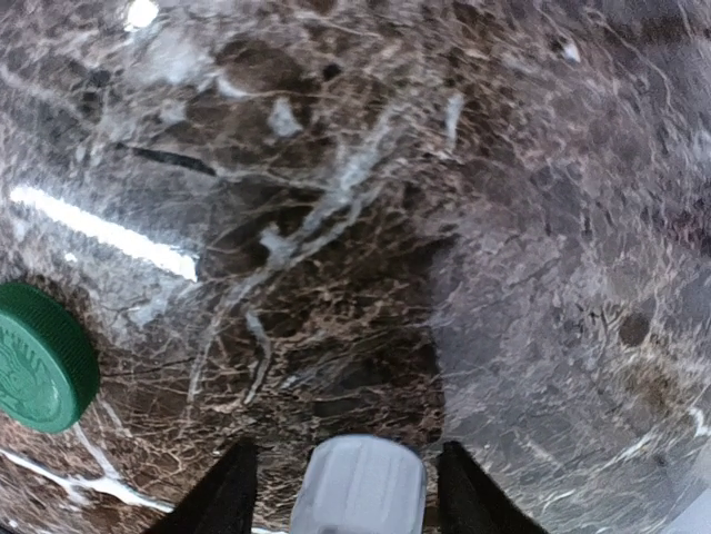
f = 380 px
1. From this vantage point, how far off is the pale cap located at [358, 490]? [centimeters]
About 7.7 cm
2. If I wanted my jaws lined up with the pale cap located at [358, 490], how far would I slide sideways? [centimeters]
0.3 cm to the right
